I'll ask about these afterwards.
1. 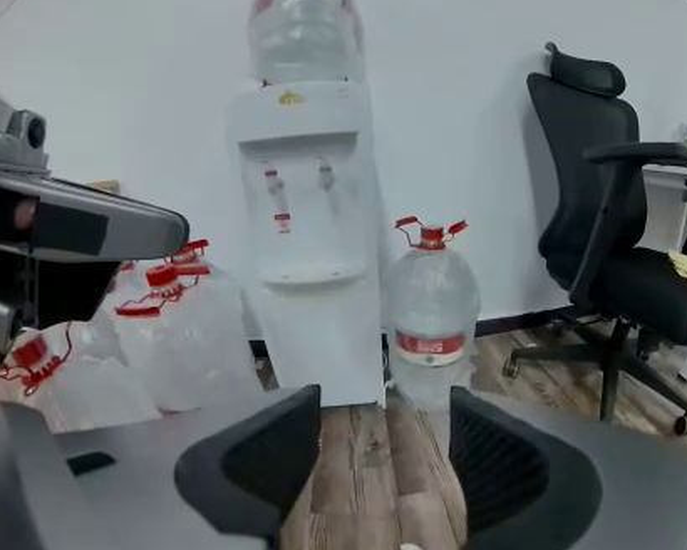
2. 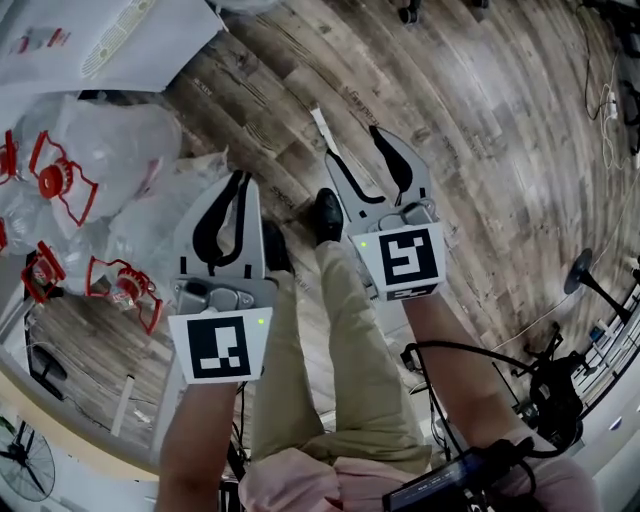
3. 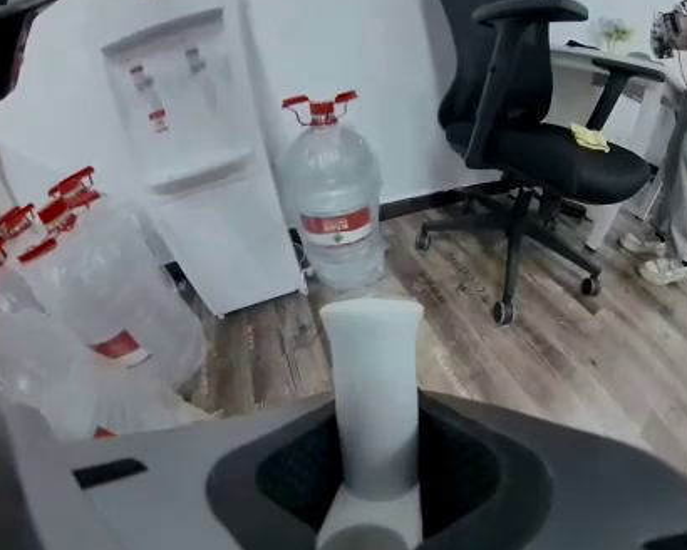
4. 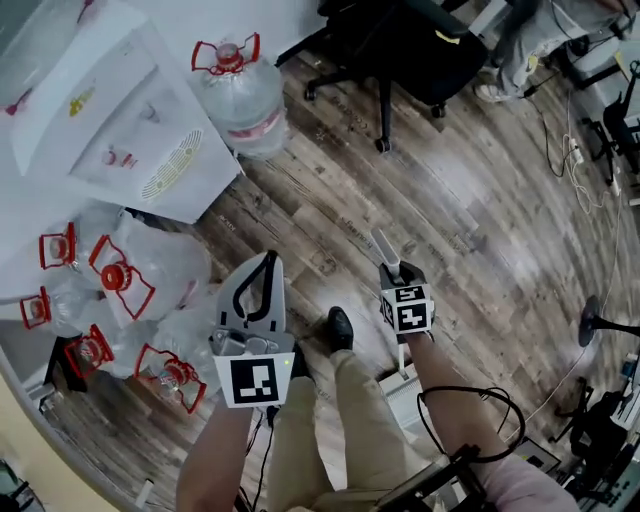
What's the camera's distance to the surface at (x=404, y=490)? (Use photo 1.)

~461 millimetres

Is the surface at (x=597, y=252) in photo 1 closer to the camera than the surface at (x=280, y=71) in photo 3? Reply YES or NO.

YES

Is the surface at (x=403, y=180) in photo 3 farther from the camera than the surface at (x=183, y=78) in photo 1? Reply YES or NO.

YES

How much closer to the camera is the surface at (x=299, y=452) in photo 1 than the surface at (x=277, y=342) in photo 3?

591 millimetres

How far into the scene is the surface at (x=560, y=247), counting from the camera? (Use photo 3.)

~633 millimetres

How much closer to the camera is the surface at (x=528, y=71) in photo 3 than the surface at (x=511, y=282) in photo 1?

312 millimetres

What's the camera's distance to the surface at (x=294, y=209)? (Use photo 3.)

~694 millimetres

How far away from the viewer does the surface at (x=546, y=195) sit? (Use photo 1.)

~704 millimetres

